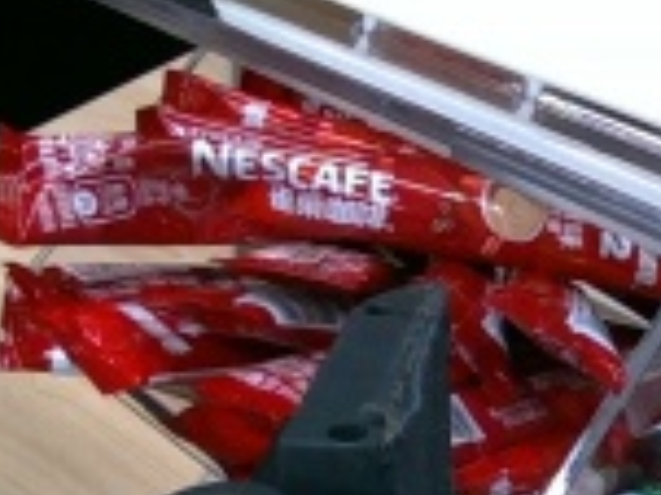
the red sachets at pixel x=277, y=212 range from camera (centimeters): 20
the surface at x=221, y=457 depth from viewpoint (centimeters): 17
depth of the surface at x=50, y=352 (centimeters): 20
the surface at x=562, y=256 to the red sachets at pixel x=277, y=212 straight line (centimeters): 6
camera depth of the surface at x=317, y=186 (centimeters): 19
